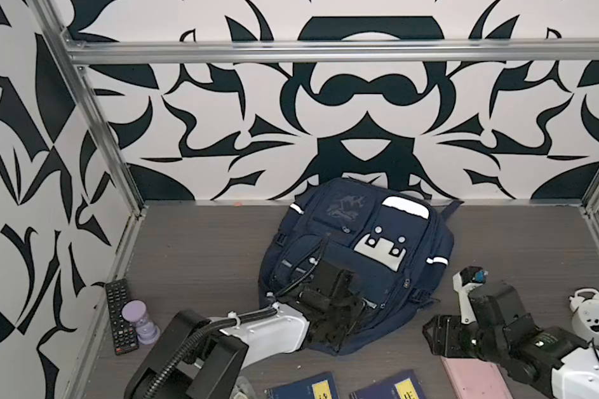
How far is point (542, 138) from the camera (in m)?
1.149
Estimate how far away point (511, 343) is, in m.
0.649
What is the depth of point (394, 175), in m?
1.235
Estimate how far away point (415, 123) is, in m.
1.114
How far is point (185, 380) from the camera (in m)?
0.519
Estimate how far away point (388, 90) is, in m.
1.056
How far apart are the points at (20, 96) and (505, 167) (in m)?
1.043
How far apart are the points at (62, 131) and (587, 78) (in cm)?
109.5
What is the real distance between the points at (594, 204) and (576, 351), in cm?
81.5
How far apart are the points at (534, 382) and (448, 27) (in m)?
0.687
